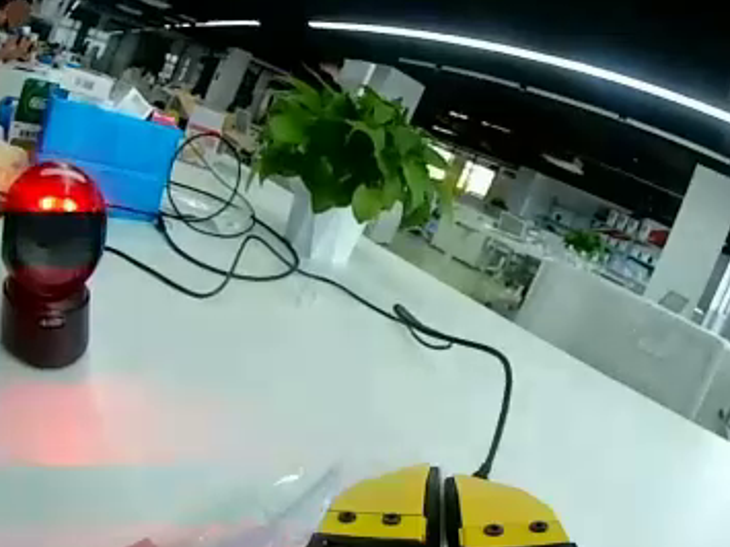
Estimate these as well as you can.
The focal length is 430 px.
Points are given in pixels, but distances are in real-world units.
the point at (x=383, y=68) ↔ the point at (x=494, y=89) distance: 146.1cm.
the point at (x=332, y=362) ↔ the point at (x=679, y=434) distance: 56.0cm.
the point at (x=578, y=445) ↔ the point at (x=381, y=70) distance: 548.2cm.
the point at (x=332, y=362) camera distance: 45.2cm.
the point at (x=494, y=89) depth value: 476.0cm.
